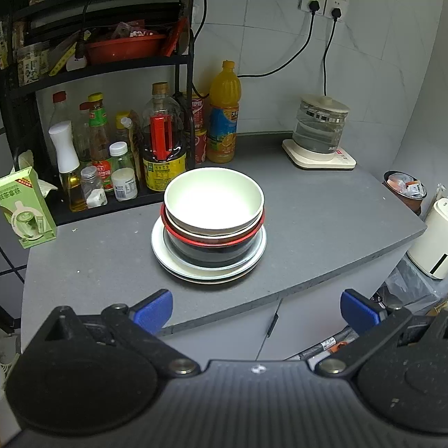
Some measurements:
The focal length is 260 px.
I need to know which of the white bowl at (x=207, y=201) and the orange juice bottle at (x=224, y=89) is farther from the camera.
The orange juice bottle.
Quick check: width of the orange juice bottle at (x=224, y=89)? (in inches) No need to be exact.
Approximately 3 in.
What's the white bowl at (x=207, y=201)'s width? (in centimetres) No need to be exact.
Approximately 15 cm.
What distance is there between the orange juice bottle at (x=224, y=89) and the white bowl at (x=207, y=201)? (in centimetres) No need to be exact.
Approximately 33 cm.
